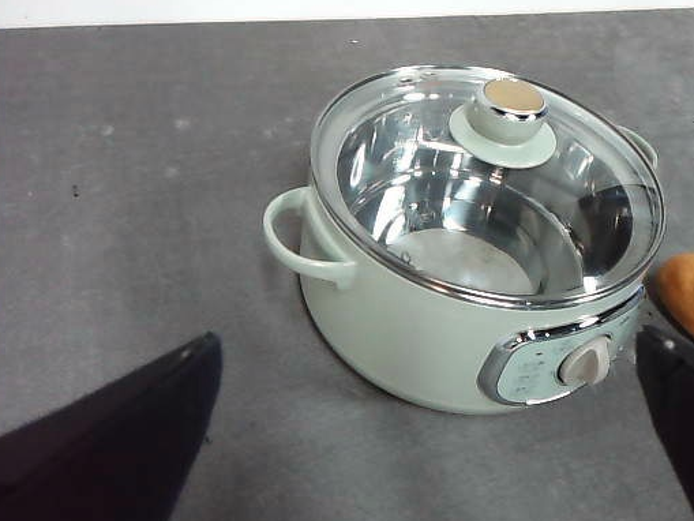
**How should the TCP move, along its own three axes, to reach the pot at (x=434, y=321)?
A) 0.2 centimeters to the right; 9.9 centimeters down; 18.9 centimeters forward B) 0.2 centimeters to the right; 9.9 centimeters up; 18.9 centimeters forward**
A

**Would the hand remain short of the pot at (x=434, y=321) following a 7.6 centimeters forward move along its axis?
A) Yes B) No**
A

